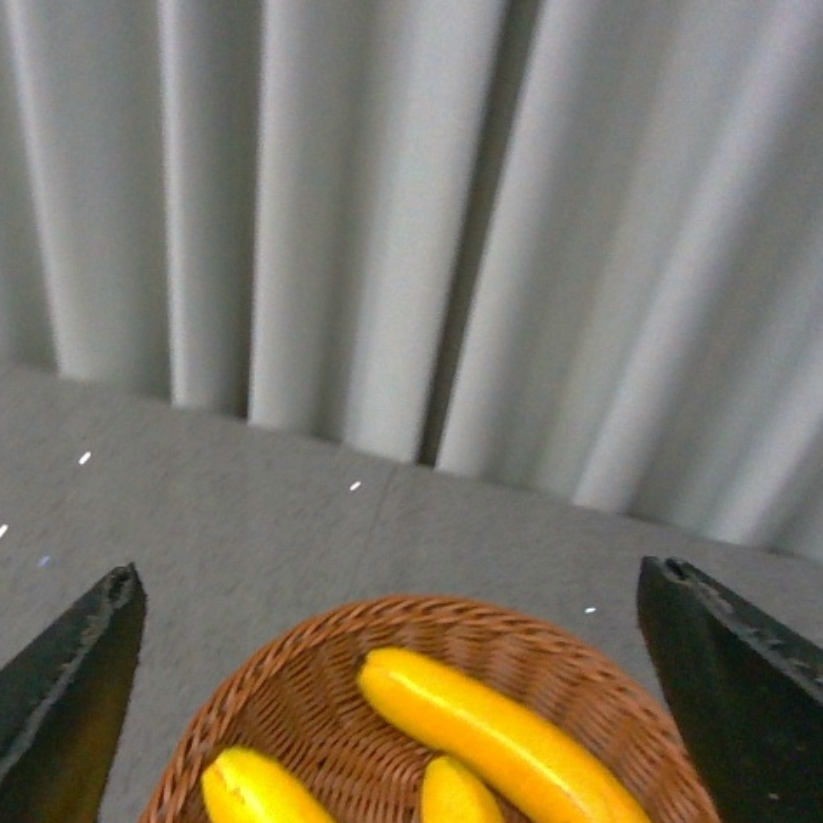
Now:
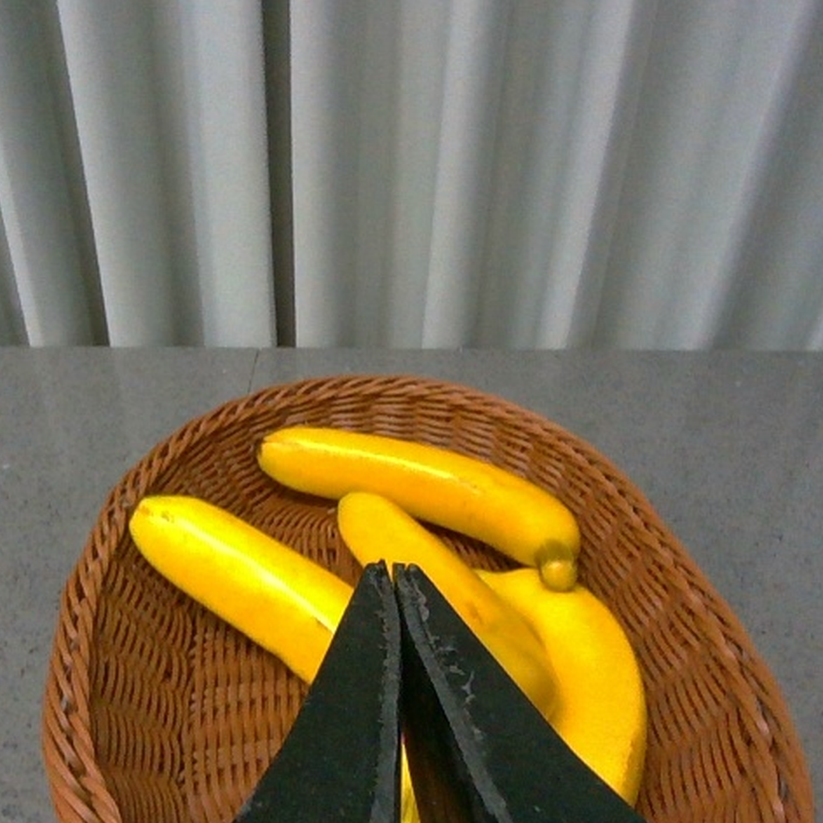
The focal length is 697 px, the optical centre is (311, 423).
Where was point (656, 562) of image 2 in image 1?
out of view
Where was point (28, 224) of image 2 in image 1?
[193, 296]
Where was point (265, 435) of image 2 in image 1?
[371, 649]
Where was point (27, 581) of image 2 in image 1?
hidden
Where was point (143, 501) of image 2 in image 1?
[221, 756]
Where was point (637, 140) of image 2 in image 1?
out of view
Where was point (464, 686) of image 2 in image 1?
on the gripper
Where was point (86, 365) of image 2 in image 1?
[221, 444]
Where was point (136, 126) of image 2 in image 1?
[320, 223]
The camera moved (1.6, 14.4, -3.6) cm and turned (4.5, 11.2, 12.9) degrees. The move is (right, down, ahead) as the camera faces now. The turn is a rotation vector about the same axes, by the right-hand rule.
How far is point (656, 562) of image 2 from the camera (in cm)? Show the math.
In image 1: out of view, so can't triangulate
Depth ~ 29.6 cm
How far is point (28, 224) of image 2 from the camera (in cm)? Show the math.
In image 1: (193, 296)
Lens distortion: small
Without the rotation = (193, 296) rotated by (-4.5, -11.2, -12.9) degrees = (28, 393)
Shift in y = 393 - 224 = 169 px
Pixels from centre = 393 - 423 = -30 px
Depth = (focal length * move down - pixels from centre * move ahead) / shift = (697 * 14.4 - (-30) * (-3.6)) / 169 = (10036.8 - 108) / 169 = 9928.8 / 169 = 58.8 cm
